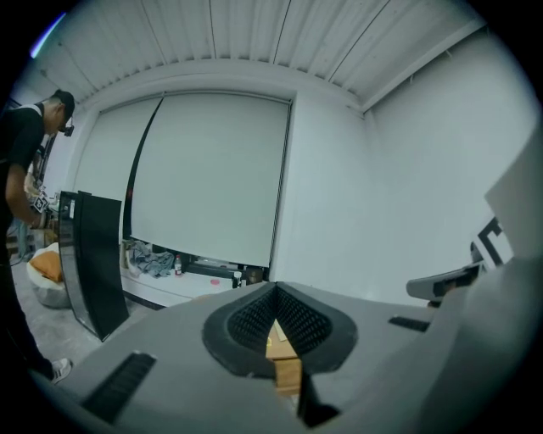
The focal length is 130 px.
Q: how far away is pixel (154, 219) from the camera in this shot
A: ~108.8 centimetres
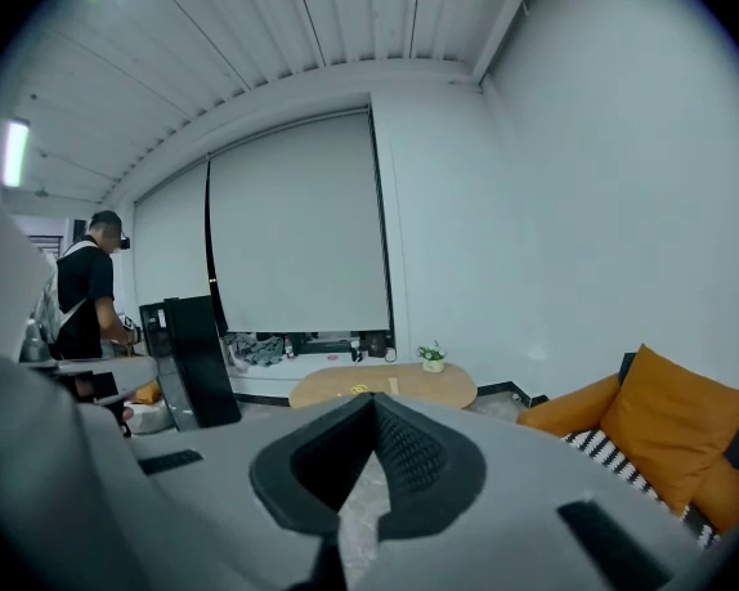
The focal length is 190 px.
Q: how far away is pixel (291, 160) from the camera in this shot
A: ~150.7 centimetres
